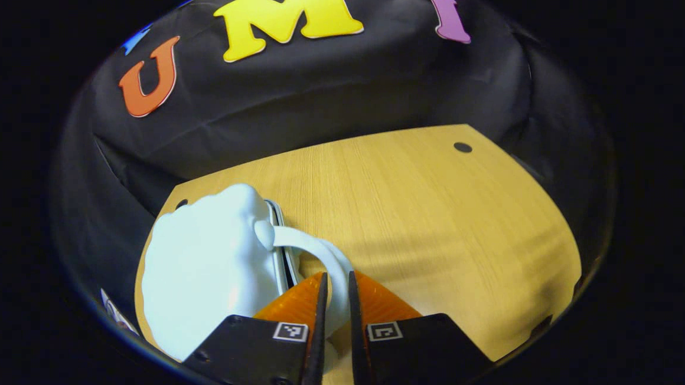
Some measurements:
Q1. I want to know how far the closed suitcase at (209, 270) is from the camera. Tell me briefly.
A1. Looks like 4.8 inches.

Q2. In this picture, how far from the camera is point (430, 79)? Tell me briefly.
A2. 15.9 inches from the camera.

Q3. Need depth of point (242, 243) from the camera. Answer in a sentence.
A3. It's about 5.4 inches away.

